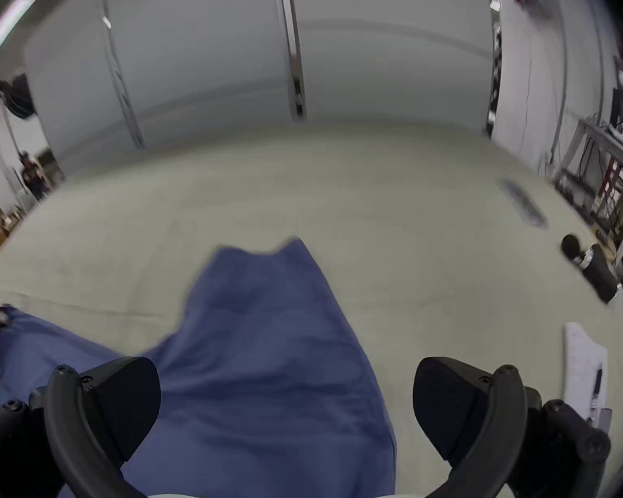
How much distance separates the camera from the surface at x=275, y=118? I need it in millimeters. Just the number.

1111

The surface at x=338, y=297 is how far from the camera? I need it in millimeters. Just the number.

224

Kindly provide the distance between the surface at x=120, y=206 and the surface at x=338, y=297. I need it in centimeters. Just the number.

49

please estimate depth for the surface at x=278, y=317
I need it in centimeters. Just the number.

21

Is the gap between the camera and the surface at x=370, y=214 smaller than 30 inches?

Yes

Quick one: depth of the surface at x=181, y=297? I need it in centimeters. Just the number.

22

